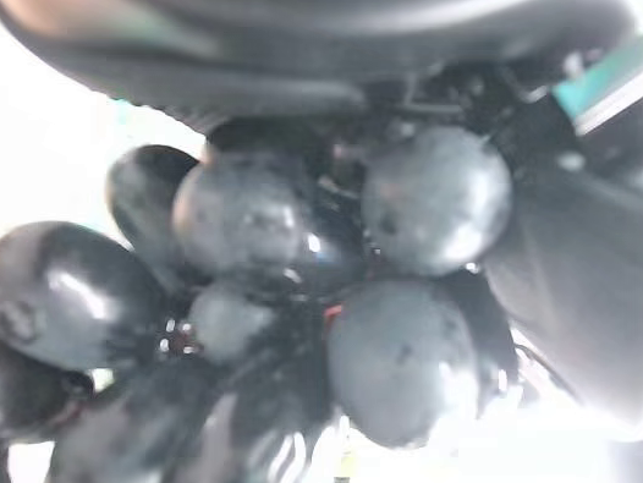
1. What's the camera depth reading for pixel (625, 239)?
0.063 m
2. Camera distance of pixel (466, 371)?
0.064 m
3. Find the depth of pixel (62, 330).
0.066 m
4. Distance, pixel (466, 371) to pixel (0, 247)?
0.086 m
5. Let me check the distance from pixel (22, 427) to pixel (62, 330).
0.018 m
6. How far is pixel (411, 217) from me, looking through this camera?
0.065 m
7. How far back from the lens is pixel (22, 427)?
0.064 m
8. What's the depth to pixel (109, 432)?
0.065 m
